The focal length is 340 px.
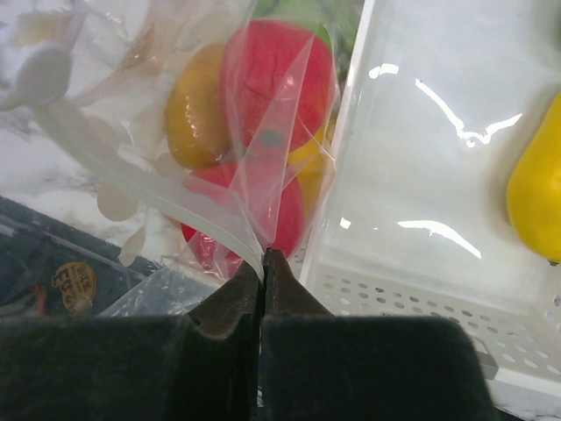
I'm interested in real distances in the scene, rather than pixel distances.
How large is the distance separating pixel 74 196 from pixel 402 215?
32.2 cm

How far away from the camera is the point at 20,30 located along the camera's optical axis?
0.306 metres

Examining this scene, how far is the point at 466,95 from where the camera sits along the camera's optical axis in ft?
0.861

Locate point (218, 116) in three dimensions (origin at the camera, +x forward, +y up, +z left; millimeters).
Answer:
(232, 66, 44)

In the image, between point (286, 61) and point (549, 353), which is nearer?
point (286, 61)

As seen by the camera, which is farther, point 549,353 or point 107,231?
point 107,231

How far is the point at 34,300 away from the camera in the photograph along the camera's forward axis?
0.387 meters

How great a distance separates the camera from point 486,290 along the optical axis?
0.297m

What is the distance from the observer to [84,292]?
14.78 inches

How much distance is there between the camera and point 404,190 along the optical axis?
0.289 m

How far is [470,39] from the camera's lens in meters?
0.253

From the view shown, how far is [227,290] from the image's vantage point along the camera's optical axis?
97mm

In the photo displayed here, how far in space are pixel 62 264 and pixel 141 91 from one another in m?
0.212

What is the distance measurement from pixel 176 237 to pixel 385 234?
20.1cm

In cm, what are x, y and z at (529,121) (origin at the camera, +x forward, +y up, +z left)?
(26.0, 7.0, -18.9)

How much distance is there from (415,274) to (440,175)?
3.49 inches

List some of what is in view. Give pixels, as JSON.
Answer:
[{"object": "zipper", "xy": [188, 215]}]

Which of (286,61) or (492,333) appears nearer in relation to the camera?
(286,61)
